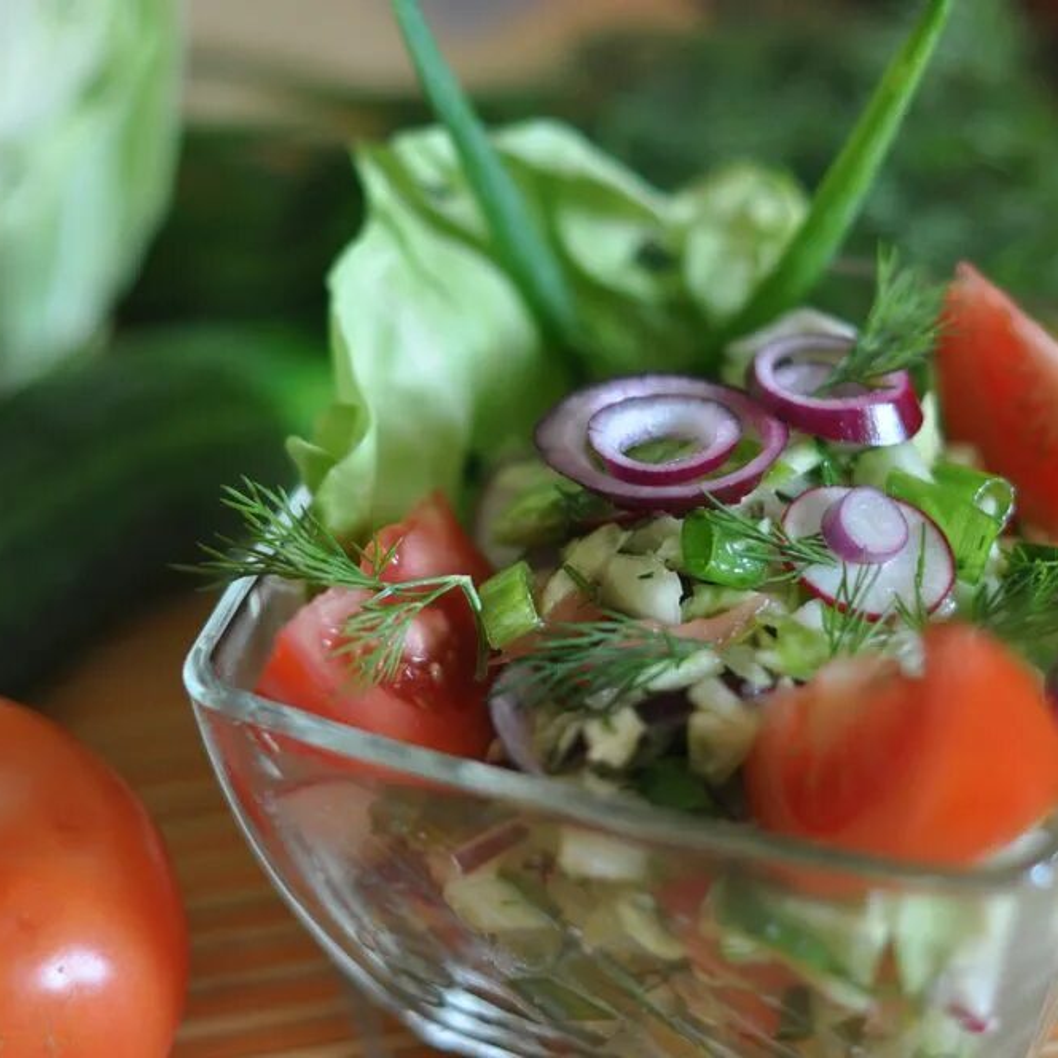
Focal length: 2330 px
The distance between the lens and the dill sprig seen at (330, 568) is 38 cm.
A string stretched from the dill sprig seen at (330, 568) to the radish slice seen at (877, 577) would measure 9 cm.
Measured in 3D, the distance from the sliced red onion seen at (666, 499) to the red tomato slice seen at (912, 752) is 7 cm.
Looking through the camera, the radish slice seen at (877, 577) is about 37 cm away.
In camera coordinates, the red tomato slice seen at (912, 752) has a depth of 33 cm.
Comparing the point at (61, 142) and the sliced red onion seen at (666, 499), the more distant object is the point at (61, 142).
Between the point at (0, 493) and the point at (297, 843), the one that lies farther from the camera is the point at (0, 493).
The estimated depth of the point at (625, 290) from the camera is 49 cm.
